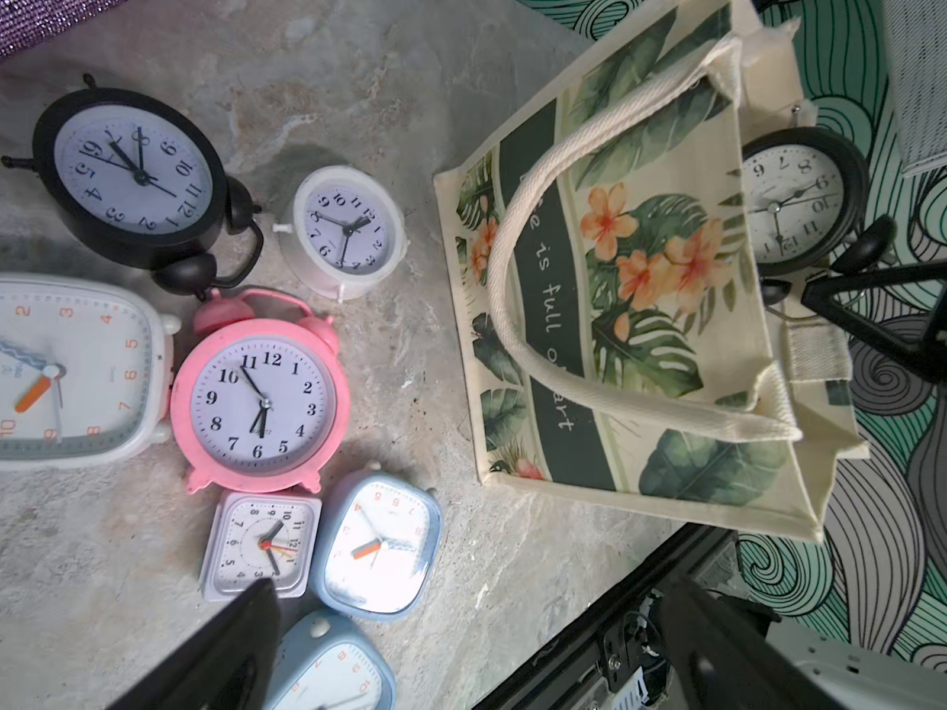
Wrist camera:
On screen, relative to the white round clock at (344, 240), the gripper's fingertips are lower.
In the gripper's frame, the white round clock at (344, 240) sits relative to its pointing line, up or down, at 2.7 cm up.
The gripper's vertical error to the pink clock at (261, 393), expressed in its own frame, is 5.0 cm down.
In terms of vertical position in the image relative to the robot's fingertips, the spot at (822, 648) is further down.
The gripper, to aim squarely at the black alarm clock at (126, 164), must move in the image up.
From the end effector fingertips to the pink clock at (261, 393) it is 22.6 cm.
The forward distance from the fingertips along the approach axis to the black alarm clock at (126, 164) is 19.7 cm.
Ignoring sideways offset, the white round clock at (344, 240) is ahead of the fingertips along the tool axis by 25.5 cm.
